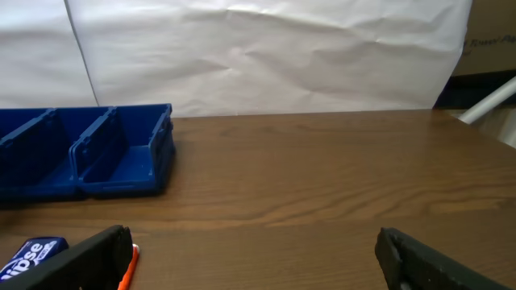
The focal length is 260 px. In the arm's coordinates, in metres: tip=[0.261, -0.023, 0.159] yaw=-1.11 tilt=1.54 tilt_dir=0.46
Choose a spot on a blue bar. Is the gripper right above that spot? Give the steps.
Blue bar: pixel (33, 254)
Going straight down, the gripper lands: below the image
Offset right in the image: about -0.220 m
Offset up in the image: about 0.095 m
Image right, in the arm's axes = (cos(yaw), sin(yaw)) = (cos(-1.11), sin(-1.11)) = (0.445, -0.896)
Image up, in the arm's axes = (-sin(yaw), cos(yaw)) = (0.896, 0.445)
Move = offset right * image right + offset up * image up = -0.220 * (0.445, -0.896) + 0.095 * (0.896, 0.445) = (-0.013, 0.239) m
Target = tip + move = (0.261, -0.023) + (-0.013, 0.239) = (0.248, 0.216) m
Distance to move = sqrt((-0.013)^2 + 0.239^2) = 0.239 m
Lined up (within 0.02 m)? 0.239 >= 0.02, so no
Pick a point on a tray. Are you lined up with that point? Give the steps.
Tray: pixel (121, 153)
Going straight down, the gripper lands: below the image
Offset right in the image: about -0.239 m
Offset up in the image: about 0.312 m
Image right, in the arm's axes = (cos(yaw), sin(yaw)) = (cos(-1.11), sin(-1.11)) = (0.445, -0.896)
Image up, in the arm's axes = (-sin(yaw), cos(yaw)) = (0.896, 0.445)
Move = offset right * image right + offset up * image up = -0.239 * (0.445, -0.896) + 0.312 * (0.896, 0.445) = (0.173, 0.353) m
Target = tip + move = (0.261, -0.023) + (0.173, 0.353) = (0.434, 0.330) m
Distance to move = sqrt(0.173^2 + 0.353^2) = 0.393 m
Lined up (within 0.02 m)? 0.393 >= 0.02, so no
